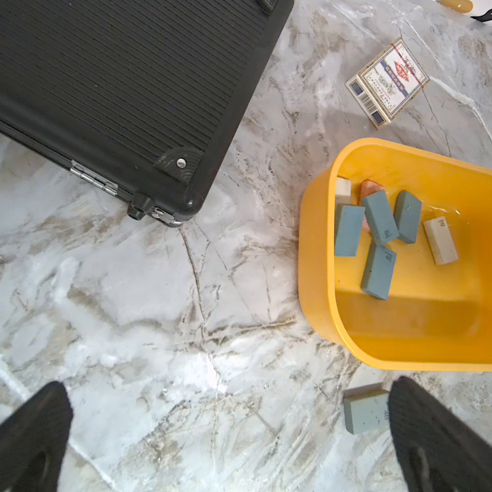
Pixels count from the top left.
Should you shift left or right to be lined up with the card pack seen at (388, 80)? Answer: Right
Is the black case seen at (17, 27) at a distance of less than 500 millimetres from the tips of the gripper fingers? True or false? Answer: True
Give the depth of the card pack seen at (388, 80) relative to the camera. Answer: About 353 millimetres
Please tell me if, in the camera image, the end effector must shift up or down to be aimed at the card pack seen at (388, 80). Answer: Up
